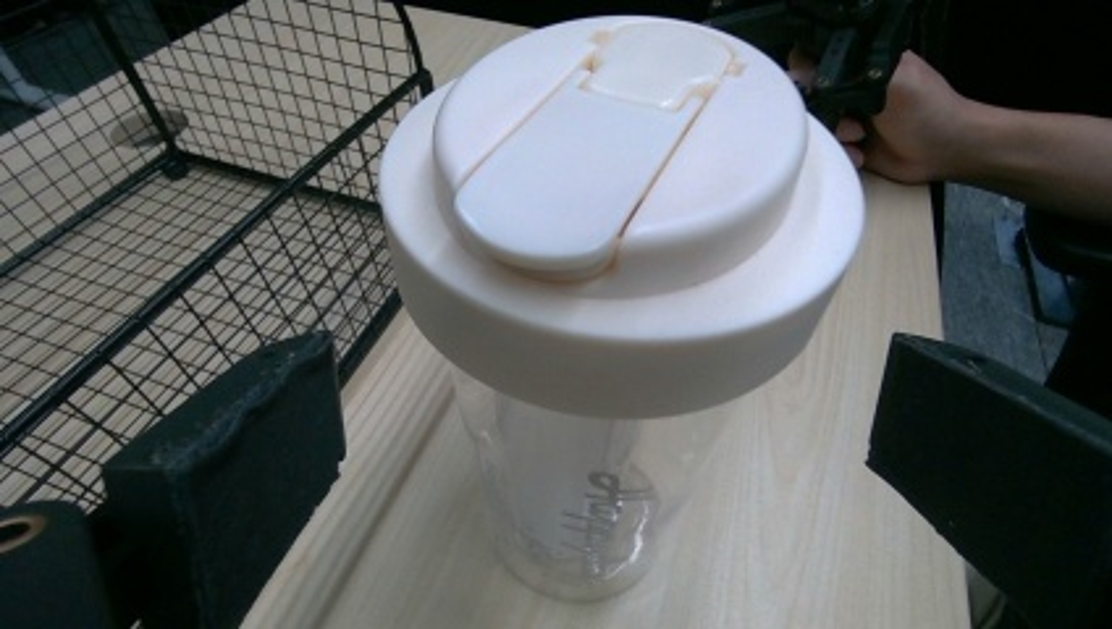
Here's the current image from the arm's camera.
The lid at (622, 205) is approximately seventy-three millimetres in width.
